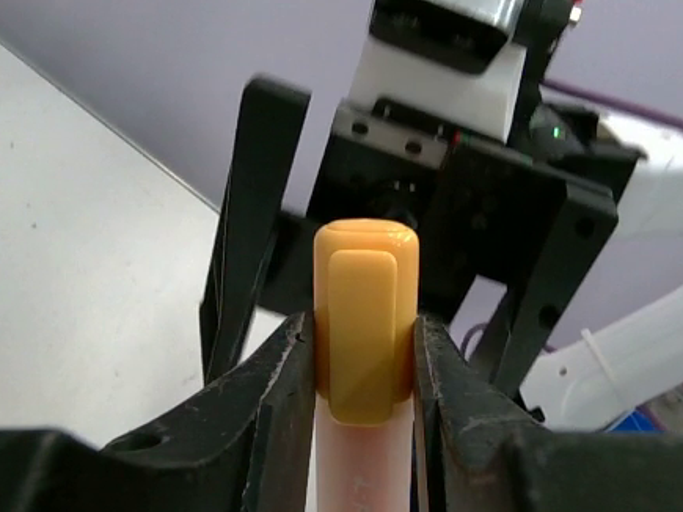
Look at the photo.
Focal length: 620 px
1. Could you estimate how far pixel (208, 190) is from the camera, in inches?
I'd estimate 29.0in.
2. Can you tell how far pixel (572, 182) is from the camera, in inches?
Depth: 8.2in.
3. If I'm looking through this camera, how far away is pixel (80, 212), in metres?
Roughly 0.522m from the viewpoint.
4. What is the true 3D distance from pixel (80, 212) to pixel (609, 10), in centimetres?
The distance is about 53.8cm.
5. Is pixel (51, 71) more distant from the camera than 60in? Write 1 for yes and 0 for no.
0
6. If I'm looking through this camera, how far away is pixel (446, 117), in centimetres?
Depth: 21.4cm.
